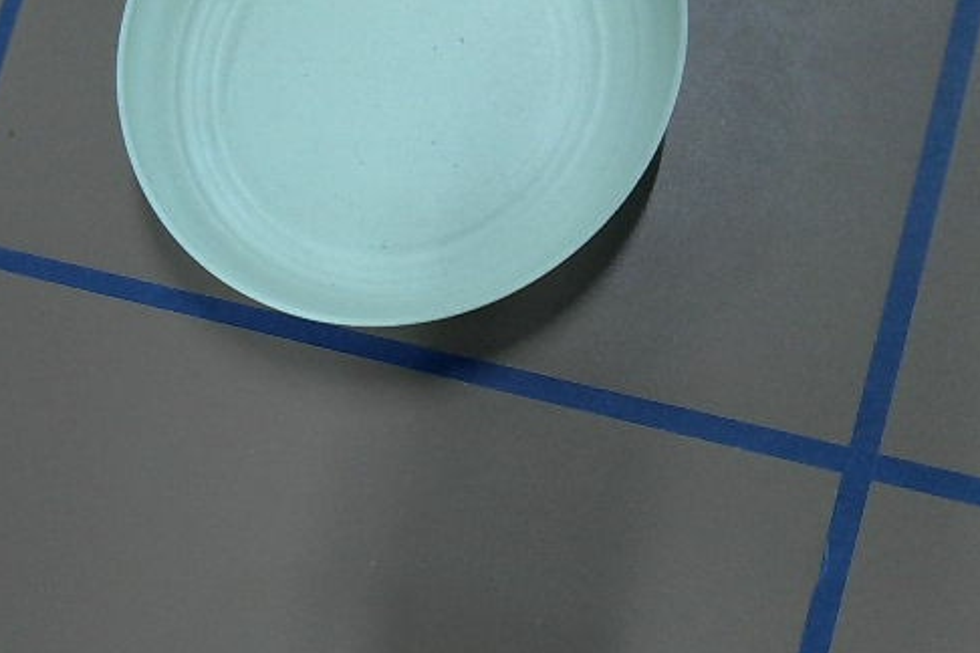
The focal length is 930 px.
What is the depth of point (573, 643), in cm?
35.8
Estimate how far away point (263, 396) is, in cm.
39.2
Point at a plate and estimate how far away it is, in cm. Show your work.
Position in the image: (380, 134)
Edges: (126, 137), (660, 137)
Apparent size = 660 - 126 = 534 px
True size ~ 21.3 cm
Depth = focal length * true size / apparent size = 930 * 21.3 / 534 = 37.1 cm
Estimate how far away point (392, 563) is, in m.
0.375
